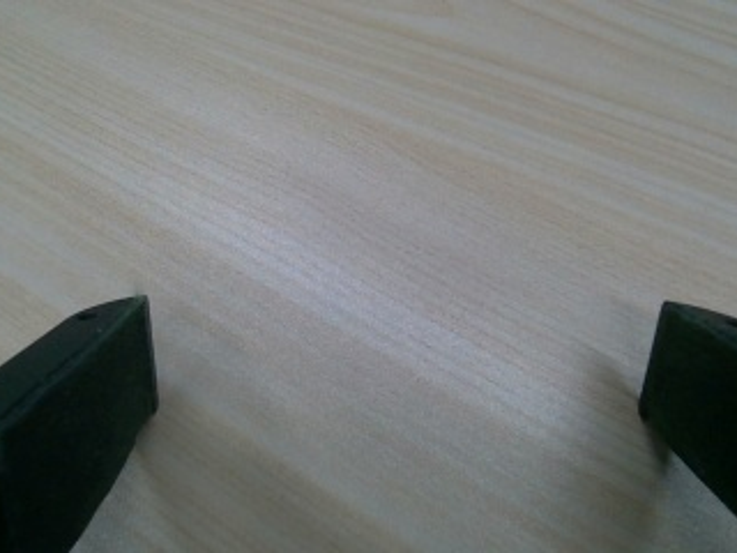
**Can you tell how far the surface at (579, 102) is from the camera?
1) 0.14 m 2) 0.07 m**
1

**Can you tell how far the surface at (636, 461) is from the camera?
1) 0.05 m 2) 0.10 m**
2

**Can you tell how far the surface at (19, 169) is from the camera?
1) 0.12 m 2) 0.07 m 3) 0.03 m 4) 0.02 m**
1

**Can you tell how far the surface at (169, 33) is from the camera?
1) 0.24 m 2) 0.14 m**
2

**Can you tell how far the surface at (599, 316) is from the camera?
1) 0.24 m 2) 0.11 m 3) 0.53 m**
2

